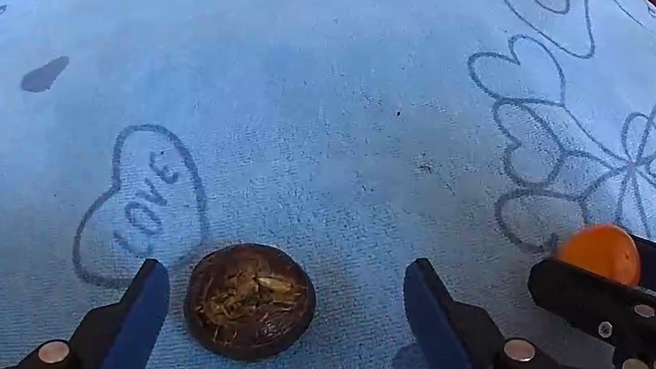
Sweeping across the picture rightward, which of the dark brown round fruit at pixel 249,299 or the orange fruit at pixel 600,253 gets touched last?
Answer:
The orange fruit.
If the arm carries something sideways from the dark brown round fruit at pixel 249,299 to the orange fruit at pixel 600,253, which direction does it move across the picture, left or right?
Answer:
Right.
